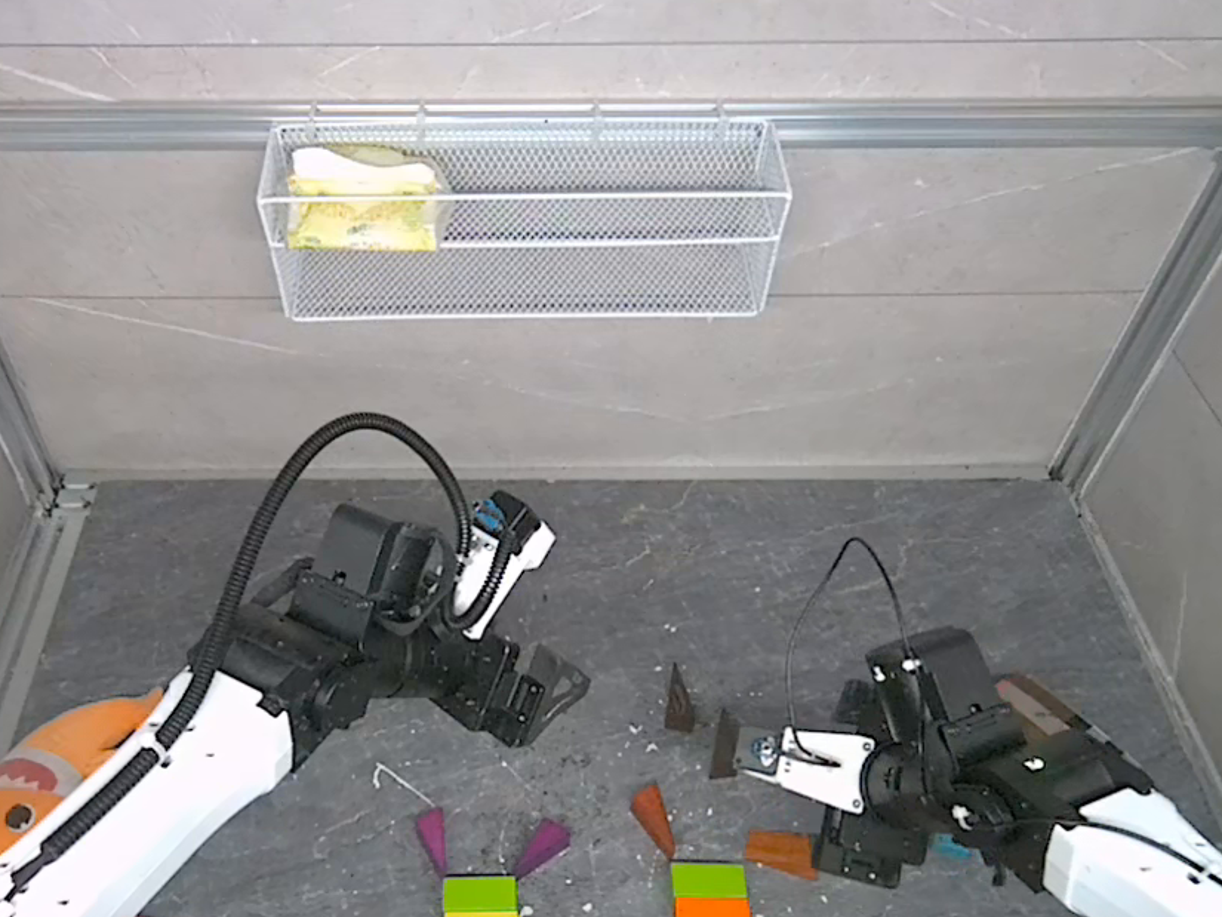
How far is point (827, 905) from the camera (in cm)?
91.7
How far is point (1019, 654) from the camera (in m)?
1.082
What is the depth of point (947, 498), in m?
1.216
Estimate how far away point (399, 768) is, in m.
0.996
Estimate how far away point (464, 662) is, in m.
0.692
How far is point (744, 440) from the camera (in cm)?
123.7
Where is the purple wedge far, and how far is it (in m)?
(550, 839), 0.932 m
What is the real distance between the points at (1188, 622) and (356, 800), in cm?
85.7
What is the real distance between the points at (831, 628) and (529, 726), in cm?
51.5
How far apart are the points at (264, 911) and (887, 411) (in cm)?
83.3
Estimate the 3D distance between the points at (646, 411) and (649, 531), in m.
0.135
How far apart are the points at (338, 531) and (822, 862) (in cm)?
41.9
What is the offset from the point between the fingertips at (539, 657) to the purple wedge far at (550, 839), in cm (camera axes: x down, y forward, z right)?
16.9, 14.0, 1.4
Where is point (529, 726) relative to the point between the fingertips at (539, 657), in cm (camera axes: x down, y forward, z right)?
3.7, -9.5, -1.0
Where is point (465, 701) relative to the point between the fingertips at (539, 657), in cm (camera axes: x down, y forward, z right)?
2.2, -8.8, -5.1
